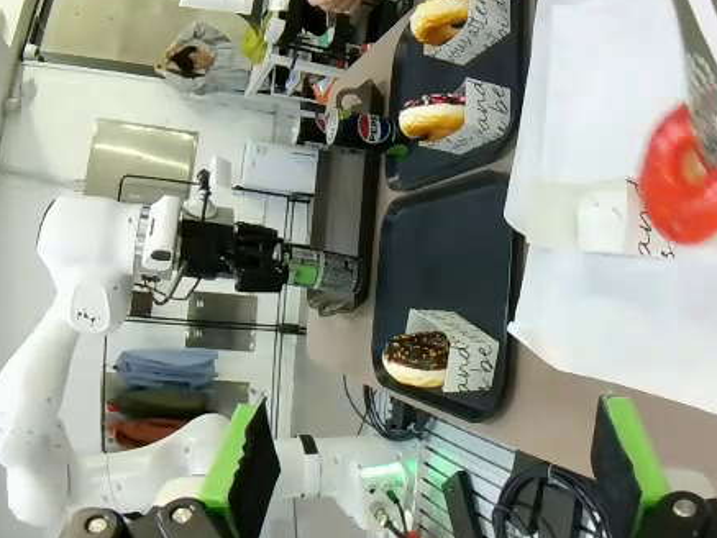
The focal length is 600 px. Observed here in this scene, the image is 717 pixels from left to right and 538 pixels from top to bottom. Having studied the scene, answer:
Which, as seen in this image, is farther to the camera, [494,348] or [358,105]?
[358,105]

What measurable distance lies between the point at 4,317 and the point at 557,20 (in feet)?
10.993

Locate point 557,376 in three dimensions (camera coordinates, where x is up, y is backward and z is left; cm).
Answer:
(-9.0, -47.2, -16.3)

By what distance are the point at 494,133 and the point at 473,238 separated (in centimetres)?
10.7

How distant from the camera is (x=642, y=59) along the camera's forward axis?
1.216ft

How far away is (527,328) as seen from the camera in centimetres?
46.6

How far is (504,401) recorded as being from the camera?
547 millimetres

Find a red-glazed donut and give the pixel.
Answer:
(696, 171)

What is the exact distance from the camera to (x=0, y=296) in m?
2.958

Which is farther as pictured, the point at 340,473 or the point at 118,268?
the point at 340,473

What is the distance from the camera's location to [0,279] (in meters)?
2.955

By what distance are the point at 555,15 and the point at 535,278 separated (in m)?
0.225

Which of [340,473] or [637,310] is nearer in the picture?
[637,310]

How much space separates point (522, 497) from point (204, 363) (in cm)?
257.9

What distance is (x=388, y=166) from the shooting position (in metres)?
0.754

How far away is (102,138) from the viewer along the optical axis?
3041 mm

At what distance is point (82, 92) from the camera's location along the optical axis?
3.021 meters

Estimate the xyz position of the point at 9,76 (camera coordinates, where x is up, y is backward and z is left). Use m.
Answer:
(1.041, -2.829, 1.968)
